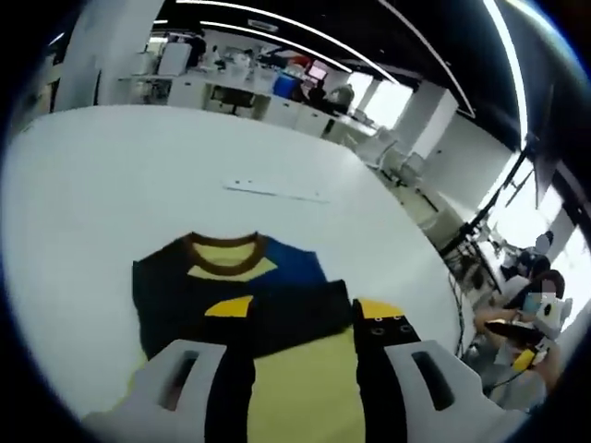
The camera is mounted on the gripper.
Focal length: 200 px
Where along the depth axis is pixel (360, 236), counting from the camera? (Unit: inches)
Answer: 20 in
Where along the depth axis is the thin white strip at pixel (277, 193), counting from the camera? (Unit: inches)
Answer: 19 in
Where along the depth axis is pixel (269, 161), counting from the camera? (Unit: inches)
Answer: 24 in
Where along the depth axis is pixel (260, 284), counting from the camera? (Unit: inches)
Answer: 11 in
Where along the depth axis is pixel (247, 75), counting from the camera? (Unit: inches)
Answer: 67 in
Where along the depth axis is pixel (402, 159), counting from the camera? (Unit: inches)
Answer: 128 in
